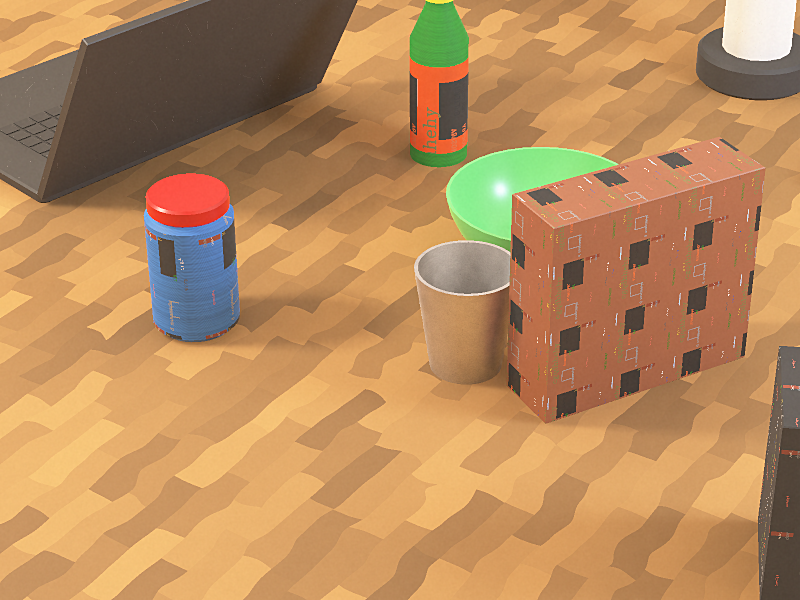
viewer distance to the laptop at pixel (159, 87): 1.77 m
distance from the cup at pixel (464, 319) to the laptop at pixel (159, 87): 0.44 m
sensor-to-cup at pixel (464, 319) distance: 1.50 m
